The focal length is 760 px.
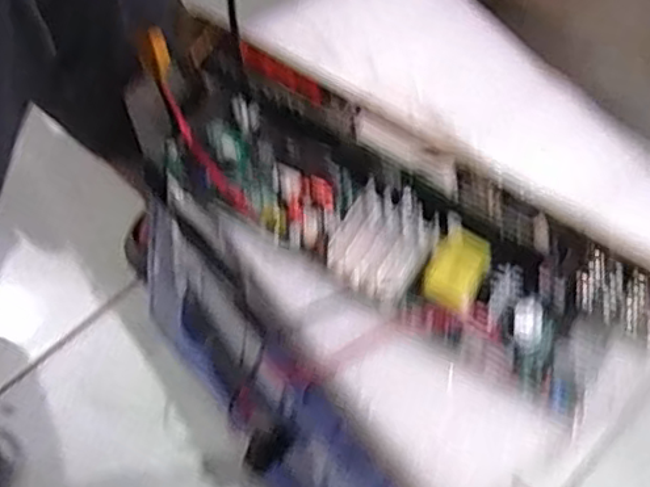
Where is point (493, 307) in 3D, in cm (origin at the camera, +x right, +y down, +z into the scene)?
(7.7, 2.9, 34.8)

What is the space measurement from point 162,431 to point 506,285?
0.412 meters

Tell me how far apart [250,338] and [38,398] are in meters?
0.315

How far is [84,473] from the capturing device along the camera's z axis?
25.56 inches

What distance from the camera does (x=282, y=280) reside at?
1.247 feet

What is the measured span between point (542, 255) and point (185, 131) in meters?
0.184

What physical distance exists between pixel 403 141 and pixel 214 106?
108 mm

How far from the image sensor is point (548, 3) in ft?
2.431

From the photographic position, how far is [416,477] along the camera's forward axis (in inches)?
13.95

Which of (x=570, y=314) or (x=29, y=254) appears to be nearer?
(x=570, y=314)

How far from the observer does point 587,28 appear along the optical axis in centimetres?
72.9

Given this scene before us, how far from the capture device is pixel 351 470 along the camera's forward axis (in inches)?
16.52

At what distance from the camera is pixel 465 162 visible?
33.8cm

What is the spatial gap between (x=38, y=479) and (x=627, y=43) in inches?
25.90

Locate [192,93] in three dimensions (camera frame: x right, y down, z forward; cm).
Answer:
(-7.0, -7.9, 40.1)

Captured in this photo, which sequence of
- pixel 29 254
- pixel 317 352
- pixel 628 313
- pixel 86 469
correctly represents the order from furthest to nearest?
pixel 29 254 → pixel 86 469 → pixel 317 352 → pixel 628 313

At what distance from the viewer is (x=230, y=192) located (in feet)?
1.265

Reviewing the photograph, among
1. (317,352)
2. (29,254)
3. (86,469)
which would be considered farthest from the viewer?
(29,254)

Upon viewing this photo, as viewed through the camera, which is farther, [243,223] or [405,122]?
[243,223]

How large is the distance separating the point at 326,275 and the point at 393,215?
4.3 centimetres

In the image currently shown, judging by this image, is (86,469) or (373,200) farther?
(86,469)

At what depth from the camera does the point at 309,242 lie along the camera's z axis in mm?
377

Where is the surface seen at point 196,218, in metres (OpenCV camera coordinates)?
(-0.070, -0.014, 0.419)
